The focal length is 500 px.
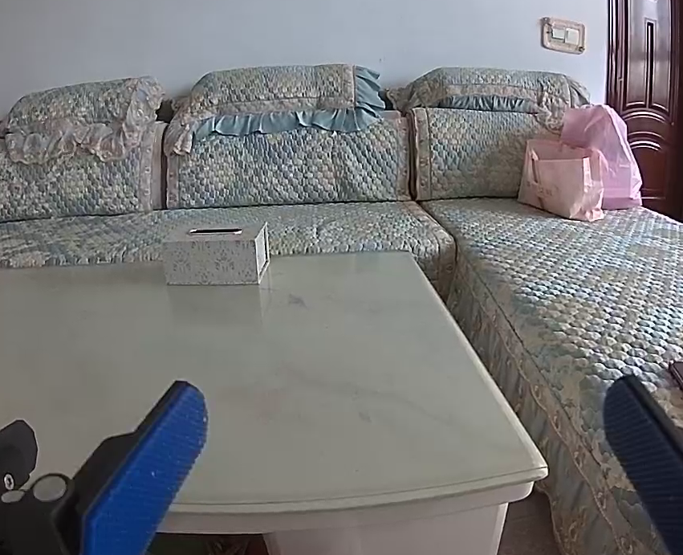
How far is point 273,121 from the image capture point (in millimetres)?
1765

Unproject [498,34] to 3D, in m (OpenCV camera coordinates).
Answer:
(0.713, -1.140, 2.026)

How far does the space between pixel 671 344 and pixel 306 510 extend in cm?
65.9

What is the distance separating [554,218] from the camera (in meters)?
1.51

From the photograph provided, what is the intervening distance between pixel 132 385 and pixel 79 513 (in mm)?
561

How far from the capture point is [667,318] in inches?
30.82

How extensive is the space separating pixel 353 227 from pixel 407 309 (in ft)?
2.27

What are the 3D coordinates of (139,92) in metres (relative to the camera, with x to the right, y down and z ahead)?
(-0.840, -0.722, 1.783)

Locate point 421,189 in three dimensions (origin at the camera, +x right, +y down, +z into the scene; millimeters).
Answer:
(291, -320, 1769)

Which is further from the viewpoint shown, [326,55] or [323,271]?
[326,55]

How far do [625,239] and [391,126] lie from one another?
37.16 inches

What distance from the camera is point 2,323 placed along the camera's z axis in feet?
2.40

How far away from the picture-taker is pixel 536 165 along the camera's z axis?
150.5 centimetres

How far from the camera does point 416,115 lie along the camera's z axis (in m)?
1.79

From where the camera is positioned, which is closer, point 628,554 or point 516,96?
point 628,554

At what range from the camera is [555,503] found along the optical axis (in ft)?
2.30

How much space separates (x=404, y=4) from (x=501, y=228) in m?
1.23

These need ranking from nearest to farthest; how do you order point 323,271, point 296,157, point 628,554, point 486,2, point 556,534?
point 628,554 < point 556,534 < point 323,271 < point 296,157 < point 486,2

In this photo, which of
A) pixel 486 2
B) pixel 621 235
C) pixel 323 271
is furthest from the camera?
pixel 486 2

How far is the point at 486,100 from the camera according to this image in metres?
1.82

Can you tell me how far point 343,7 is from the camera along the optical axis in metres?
1.94

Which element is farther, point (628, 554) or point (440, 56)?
point (440, 56)

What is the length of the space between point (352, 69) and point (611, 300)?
1.43m
